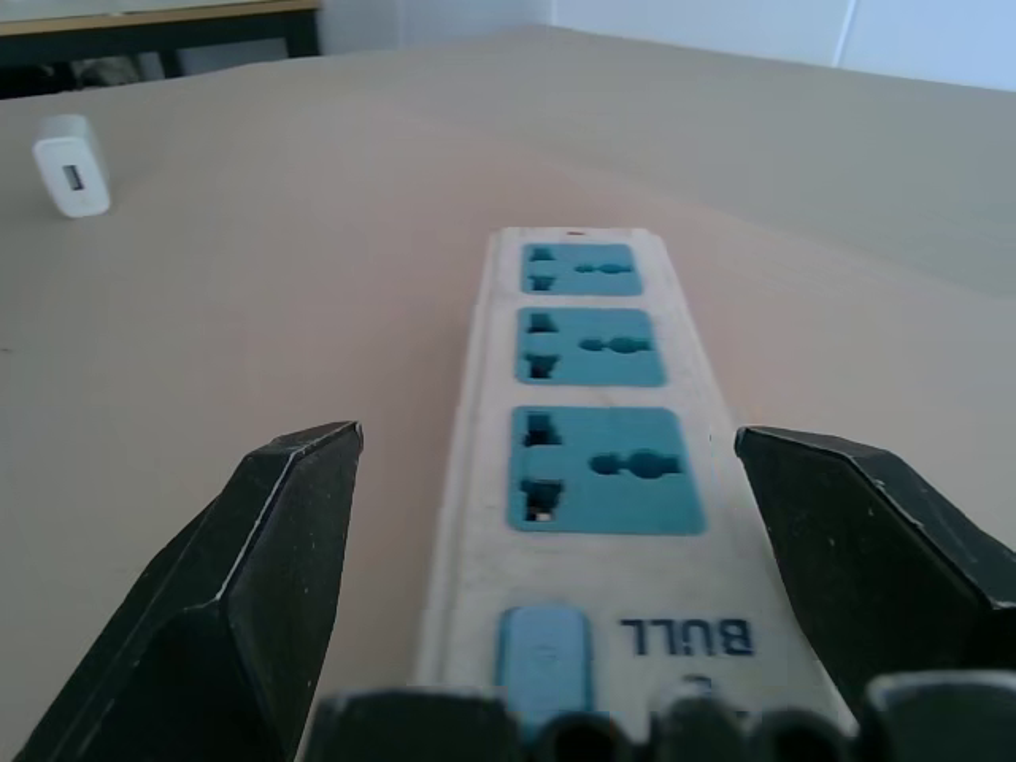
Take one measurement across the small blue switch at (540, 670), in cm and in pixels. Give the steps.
Physical span ≈ 1.2 cm
Edge pixels: (495, 673), (590, 668)
Span in the image = √((590 − 495)² + (673 − 668)²) = 95 px
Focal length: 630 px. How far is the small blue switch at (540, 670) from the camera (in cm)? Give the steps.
Depth = focal length × physical span / span in the image = 630 × 1.2 / 95 = 8.0 cm
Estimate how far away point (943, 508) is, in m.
0.07
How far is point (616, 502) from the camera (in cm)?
10.1
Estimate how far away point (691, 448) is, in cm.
11.1
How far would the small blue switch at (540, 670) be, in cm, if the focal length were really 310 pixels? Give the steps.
Depth = focal length × physical span / span in the image = 310 × 1.2 / 95 = 3.9 cm
